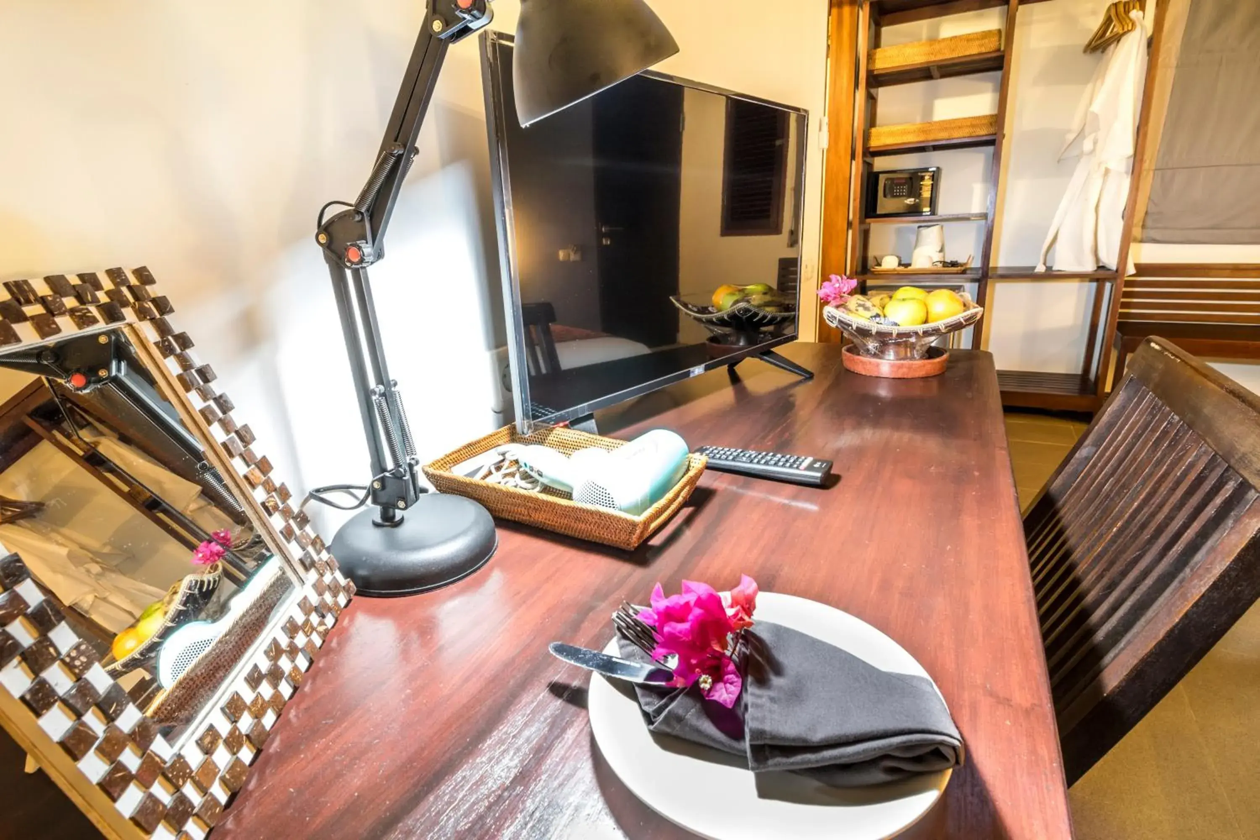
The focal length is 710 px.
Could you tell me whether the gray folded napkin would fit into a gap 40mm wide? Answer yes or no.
no
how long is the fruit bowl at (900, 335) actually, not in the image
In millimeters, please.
269mm
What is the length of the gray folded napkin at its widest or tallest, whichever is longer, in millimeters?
197mm
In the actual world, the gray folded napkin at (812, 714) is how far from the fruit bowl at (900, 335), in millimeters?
906mm
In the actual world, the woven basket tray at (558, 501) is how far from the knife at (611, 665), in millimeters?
229mm
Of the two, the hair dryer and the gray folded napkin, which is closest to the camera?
the gray folded napkin
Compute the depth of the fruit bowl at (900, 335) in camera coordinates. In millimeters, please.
1194mm
